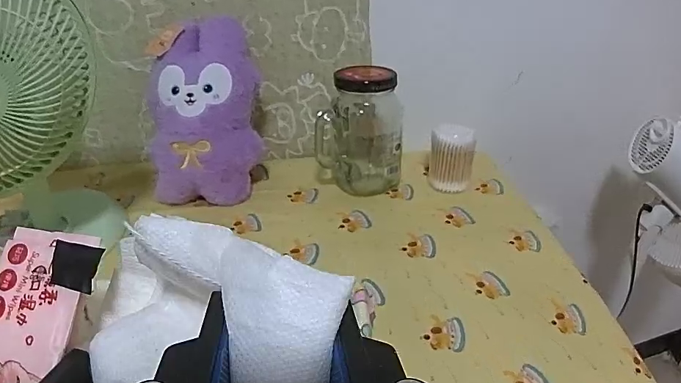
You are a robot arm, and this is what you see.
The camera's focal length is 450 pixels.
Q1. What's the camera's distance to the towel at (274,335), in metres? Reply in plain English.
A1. From the viewpoint of this photo, the towel at (274,335) is 0.099 m away.

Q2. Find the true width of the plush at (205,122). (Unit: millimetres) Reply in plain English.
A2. Measured across, the plush at (205,122) comes to 121 mm.

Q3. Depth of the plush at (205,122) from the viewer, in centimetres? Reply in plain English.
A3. In this image, the depth of the plush at (205,122) is roughly 49.7 cm.

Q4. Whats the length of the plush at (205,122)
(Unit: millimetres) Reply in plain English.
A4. Taking its longest dimension, the plush at (205,122) measures about 225 mm.

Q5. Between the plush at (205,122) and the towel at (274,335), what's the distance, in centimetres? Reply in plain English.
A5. The distance separating the plush at (205,122) and the towel at (274,335) is roughly 42.0 cm.

